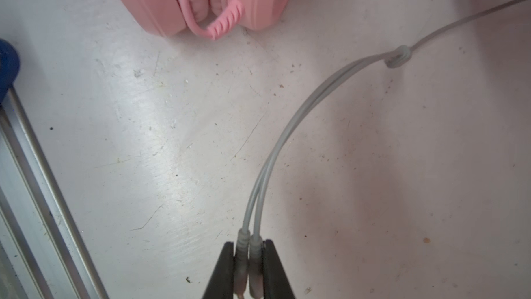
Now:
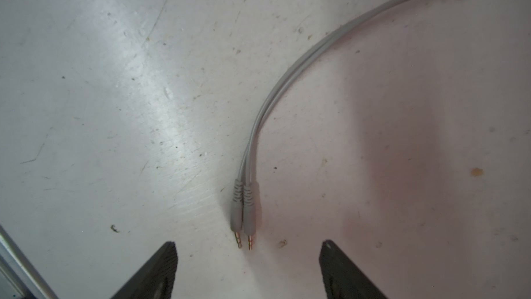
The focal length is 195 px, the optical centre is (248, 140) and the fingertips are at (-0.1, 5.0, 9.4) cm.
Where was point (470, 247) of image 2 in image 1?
[429, 292]
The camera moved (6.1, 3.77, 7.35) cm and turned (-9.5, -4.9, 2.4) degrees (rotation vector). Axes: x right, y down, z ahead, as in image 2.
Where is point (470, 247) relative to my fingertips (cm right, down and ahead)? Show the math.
In image 1: (429, 292)
Lens distortion: small, but non-square pixels can throw off triangulation
Depth ≈ 14.1 cm
Right of the camera ≈ 16.1 cm
Down from the camera ≈ 7.2 cm
Offset = (right, down, depth) - fingertips = (16.1, 7.2, 14.1) - (-0.1, 5.0, 9.4) = (16.2, 2.2, 4.7) cm
Would closing now pinch that exact spot? no
